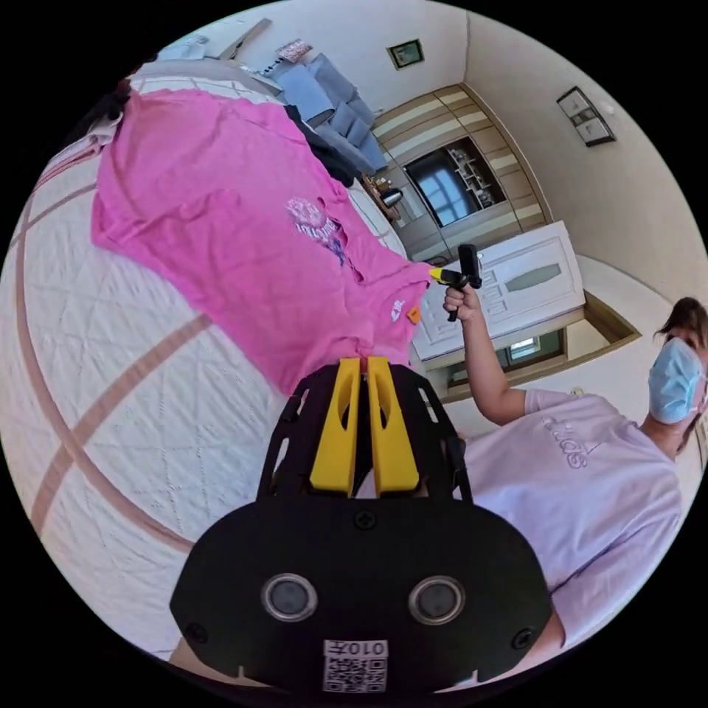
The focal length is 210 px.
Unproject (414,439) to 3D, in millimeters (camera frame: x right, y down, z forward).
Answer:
(22, 30, 74)

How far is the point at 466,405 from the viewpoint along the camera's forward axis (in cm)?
128.1

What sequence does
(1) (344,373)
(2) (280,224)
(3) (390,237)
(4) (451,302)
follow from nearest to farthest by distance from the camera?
(1) (344,373) → (2) (280,224) → (4) (451,302) → (3) (390,237)

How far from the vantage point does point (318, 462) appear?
0.221 feet

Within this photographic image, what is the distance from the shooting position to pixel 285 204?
9.46 inches

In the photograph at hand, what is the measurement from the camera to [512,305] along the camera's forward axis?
161.6cm

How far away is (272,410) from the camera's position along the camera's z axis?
0.169 m

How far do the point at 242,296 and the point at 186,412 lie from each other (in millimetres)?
104

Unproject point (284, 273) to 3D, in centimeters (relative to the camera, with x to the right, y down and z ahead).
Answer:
(-7.8, -9.4, 20.5)

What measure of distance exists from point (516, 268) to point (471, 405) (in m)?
1.361

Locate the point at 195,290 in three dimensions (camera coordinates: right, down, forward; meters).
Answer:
(-0.121, -0.053, 0.123)

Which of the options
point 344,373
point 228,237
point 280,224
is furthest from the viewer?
point 280,224

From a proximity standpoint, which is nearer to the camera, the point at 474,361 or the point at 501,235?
the point at 474,361

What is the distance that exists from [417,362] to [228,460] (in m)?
2.213

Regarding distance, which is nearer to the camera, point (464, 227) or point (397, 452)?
point (397, 452)

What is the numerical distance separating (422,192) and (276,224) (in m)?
3.433

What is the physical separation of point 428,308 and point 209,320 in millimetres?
2098

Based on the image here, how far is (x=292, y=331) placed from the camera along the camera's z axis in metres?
0.200

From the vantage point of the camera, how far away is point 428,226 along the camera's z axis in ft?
8.772

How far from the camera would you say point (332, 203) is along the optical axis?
1.187 feet

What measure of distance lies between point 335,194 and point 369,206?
0.268 meters

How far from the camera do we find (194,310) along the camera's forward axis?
0.125 metres

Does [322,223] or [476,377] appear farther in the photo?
[476,377]
